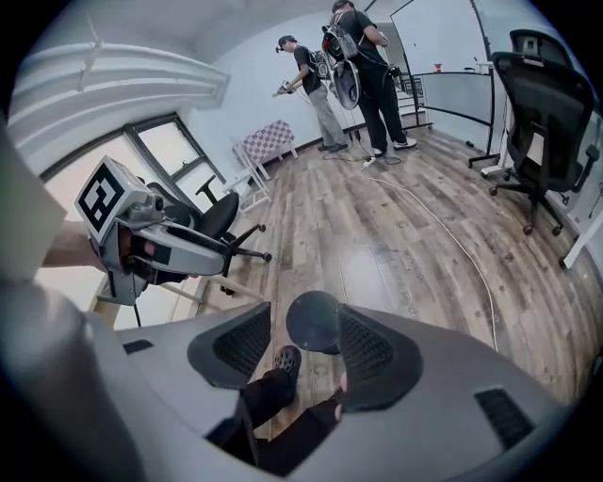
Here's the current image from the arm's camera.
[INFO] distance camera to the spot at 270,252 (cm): 108.8
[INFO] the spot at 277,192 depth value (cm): 178.4
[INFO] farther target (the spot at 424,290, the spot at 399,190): spot at 399,190
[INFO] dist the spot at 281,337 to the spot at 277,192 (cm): 160.8
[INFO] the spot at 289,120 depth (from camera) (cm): 226.7
